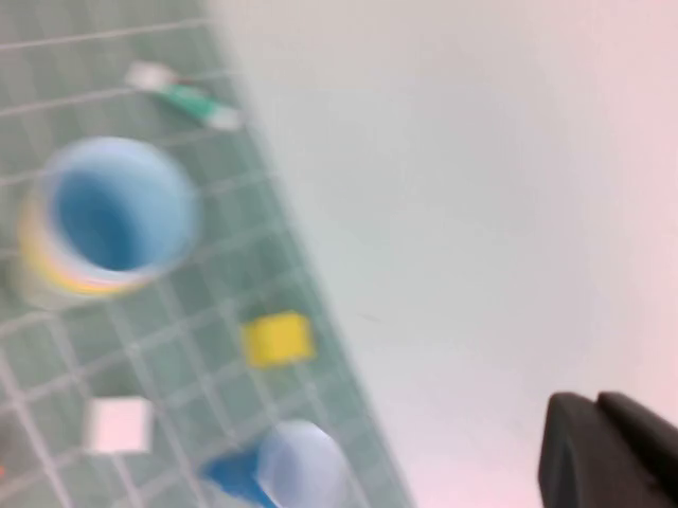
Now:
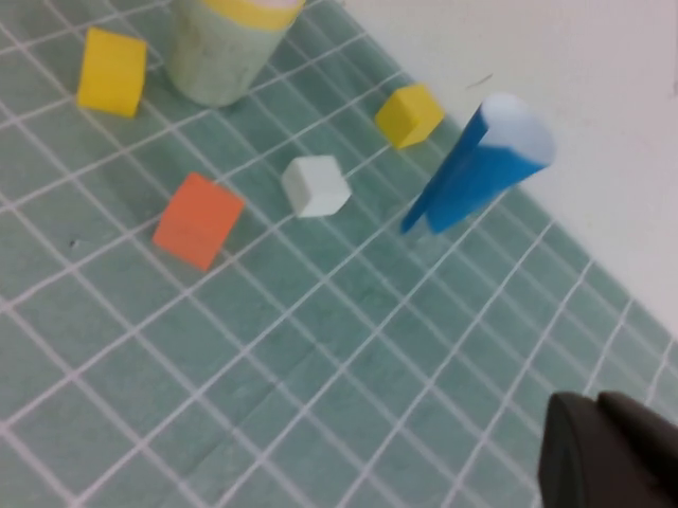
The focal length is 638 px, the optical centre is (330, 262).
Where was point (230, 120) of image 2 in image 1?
[67, 326]
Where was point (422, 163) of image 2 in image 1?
[273, 387]
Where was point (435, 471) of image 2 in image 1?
out of view
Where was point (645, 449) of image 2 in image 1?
on the gripper
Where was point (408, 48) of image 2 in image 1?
[315, 254]
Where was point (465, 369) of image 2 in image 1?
out of view
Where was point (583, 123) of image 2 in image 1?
[440, 406]
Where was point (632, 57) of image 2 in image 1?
[492, 381]
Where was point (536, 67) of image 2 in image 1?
[413, 337]
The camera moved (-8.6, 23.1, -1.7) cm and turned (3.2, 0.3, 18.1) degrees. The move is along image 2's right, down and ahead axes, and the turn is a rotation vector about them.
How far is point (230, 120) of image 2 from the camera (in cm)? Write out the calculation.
Match in image 1: (67, 326)
Lens distortion: small
With the camera's turn undone = (67, 326) rotated by (-3.2, -0.3, -18.1) degrees = (99, 442)
Shift in y = 442 - 120 = 322 px
Pixels from centre = 442 - 262 = 180 px
Depth = (focal length × move down - pixels from centre × move ahead) / shift = (638 × 23.1 - 180 × (-1.7)) / 322 = (14737.8 - (-306)) / 322 = 15043.8 / 322 = 46.7 cm
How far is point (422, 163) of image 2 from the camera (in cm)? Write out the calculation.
Match in image 1: (273, 387)
Lens distortion: small
With the camera's turn undone = (273, 387) rotated by (-3.2, -0.3, -18.1) degrees = (317, 436)
Shift in y = 436 - 163 = 273 px
Pixels from centre = 436 - 262 = 174 px
Depth = (focal length × move down - pixels from centre × move ahead) / shift = (638 × 23.1 - 174 × (-1.7)) / 273 = (14737.8 - (-295.8)) / 273 = 15033.6 / 273 = 55.1 cm
